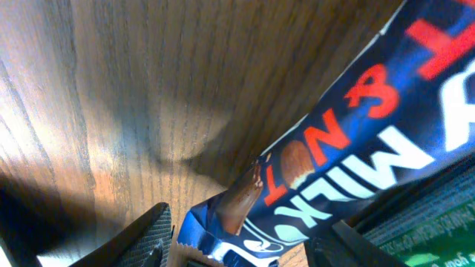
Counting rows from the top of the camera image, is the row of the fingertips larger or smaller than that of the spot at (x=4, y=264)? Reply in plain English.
The row number is smaller for the fingertips.

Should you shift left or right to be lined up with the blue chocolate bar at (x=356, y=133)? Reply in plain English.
right

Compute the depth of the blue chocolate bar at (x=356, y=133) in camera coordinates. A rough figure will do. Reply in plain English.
Around 0.04 m.

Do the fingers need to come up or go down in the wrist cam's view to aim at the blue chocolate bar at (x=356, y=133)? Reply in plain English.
Up, in the image.

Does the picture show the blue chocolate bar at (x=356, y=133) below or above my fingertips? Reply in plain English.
In the picture, the blue chocolate bar at (x=356, y=133) is above the fingertips.

